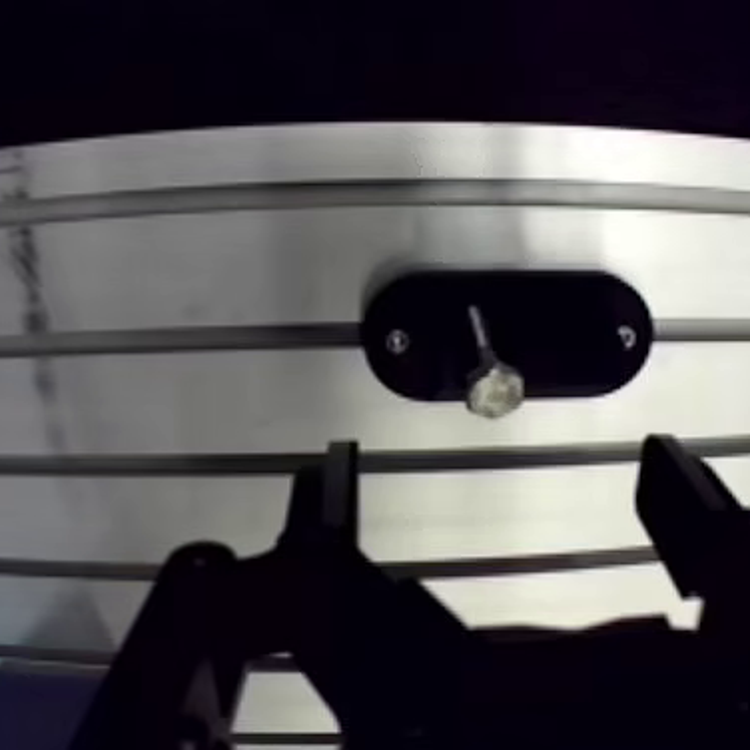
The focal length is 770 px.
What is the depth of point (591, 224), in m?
0.260
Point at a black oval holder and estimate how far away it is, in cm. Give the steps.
Location: (567, 318)
Opposite edges: (362, 335), (653, 335)
Size in pixels = 653 - 362 = 291 px
Physical size ~ 10.5 cm
Distance = focal length * physical size / size in pixels = 770 * 10.5 / 291 = 27.8 cm
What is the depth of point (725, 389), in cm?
28.4
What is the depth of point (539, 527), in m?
0.300
